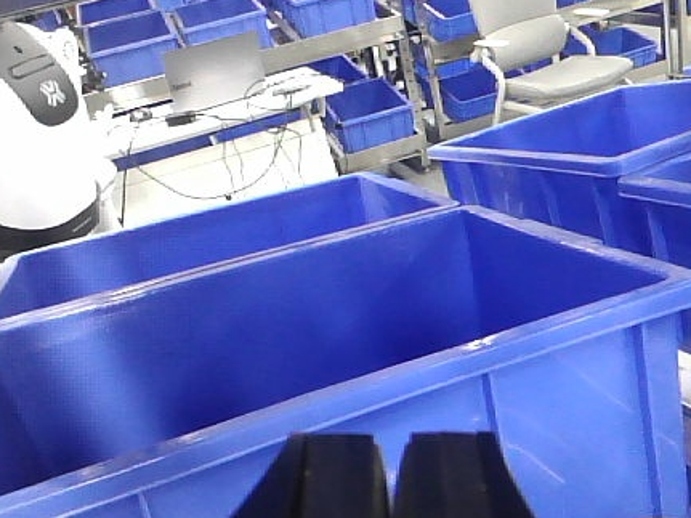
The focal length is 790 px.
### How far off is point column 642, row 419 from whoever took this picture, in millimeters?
~511 millimeters

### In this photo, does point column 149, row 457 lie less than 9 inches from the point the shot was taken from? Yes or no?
no

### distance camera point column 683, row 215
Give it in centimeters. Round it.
~66 centimeters

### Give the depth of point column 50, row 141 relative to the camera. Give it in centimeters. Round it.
~162 centimeters

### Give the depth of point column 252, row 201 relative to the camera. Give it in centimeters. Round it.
~99 centimeters

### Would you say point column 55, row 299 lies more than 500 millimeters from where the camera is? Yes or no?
yes

